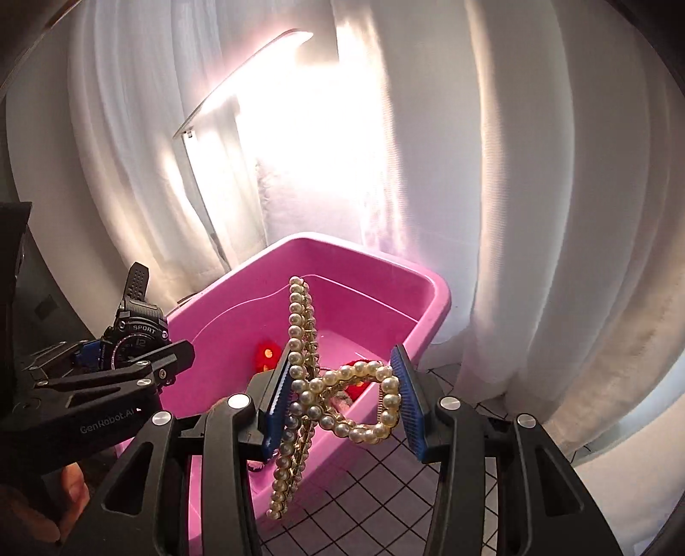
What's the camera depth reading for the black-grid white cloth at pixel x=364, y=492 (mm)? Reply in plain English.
The range from the camera to the black-grid white cloth at pixel x=364, y=492 is 256 mm.

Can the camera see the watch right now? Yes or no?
yes

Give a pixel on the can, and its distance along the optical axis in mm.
There isn't a can in this view.

